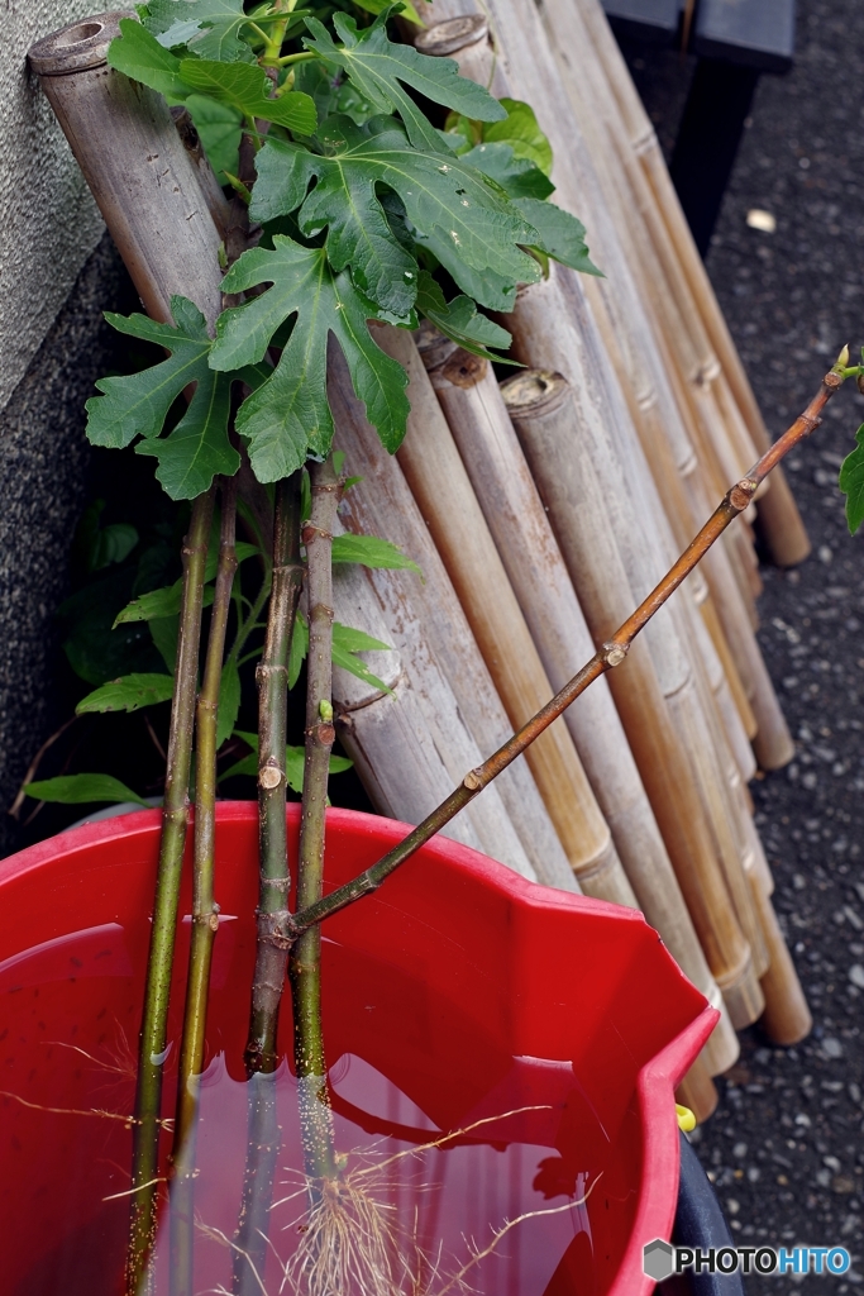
Seen from the camera, the brown branch lies at a depth of 78.9 centimetres.
Of the bamboo pole at (569, 649) and the green stem at (314, 830), the more distant from the viewpoint is the bamboo pole.
As the crow flies, the surface at (771, 780) to the bamboo pole at (569, 649) is 56.3 centimetres.
A string stretched from the brown branch at (585, 679) to the green stem at (314, 830) would measure 16.3 centimetres.
The surface at (771, 780) sits 158.8 centimetres from the camera.
The surface at (647, 166) sits 153.5 centimetres from the camera.
